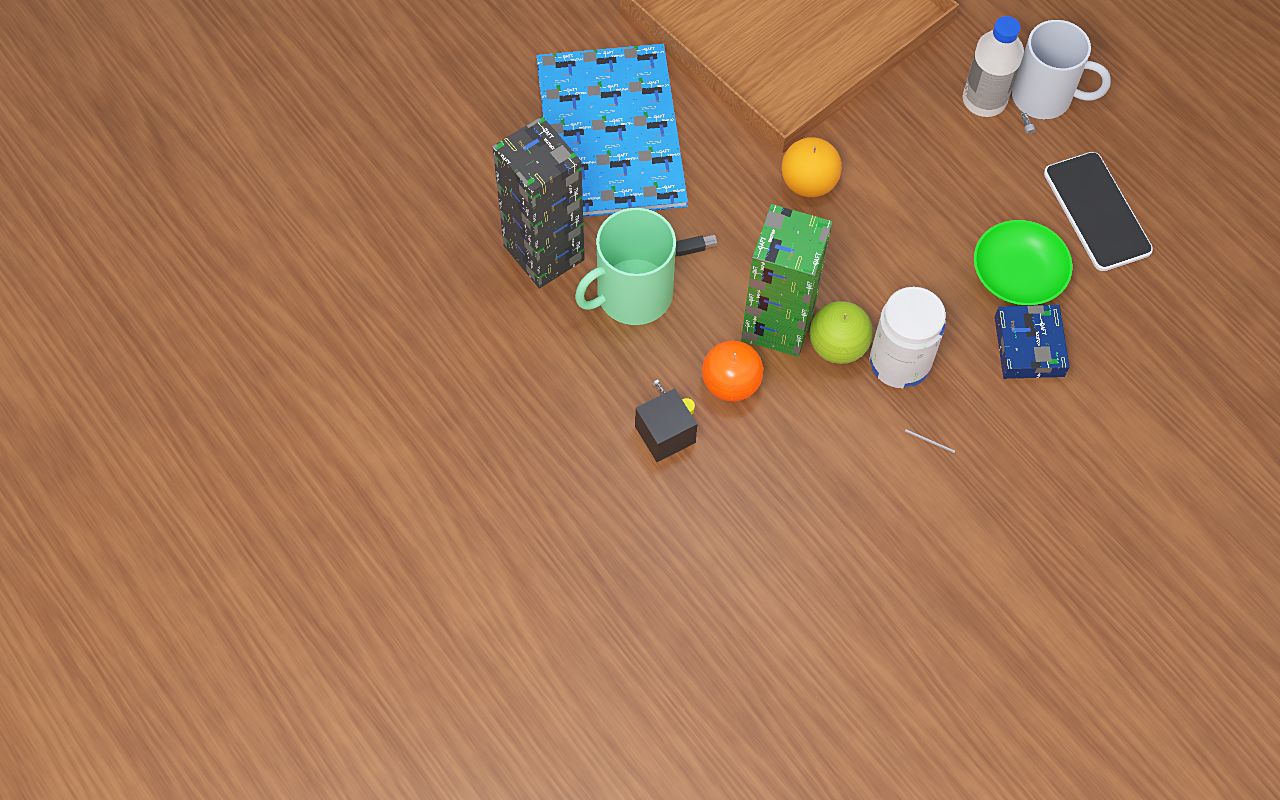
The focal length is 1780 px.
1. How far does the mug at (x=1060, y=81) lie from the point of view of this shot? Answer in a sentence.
I'd estimate 7.1 ft.
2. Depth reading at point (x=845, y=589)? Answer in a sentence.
Point (x=845, y=589) sits about 6.4 ft away.
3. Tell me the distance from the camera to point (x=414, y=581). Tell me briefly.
Close to 6.4 ft.
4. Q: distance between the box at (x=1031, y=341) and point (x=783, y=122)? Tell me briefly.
Estimated: 1.4 ft.
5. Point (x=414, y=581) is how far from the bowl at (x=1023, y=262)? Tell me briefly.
Around 2.7 ft, point to point.
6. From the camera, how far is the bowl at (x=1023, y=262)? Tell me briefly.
7.0 ft, roughly.
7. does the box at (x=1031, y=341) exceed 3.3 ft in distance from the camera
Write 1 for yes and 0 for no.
1
